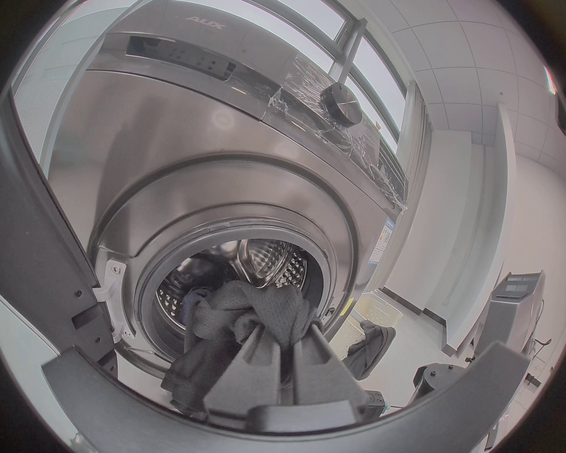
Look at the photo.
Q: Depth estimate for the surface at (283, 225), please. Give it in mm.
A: 184
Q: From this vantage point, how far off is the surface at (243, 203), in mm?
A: 160
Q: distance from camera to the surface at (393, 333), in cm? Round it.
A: 44
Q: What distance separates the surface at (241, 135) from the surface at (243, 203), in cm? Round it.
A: 7
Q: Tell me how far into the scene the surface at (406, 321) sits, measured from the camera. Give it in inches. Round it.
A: 50
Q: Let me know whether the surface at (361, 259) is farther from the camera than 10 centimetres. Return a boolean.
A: true
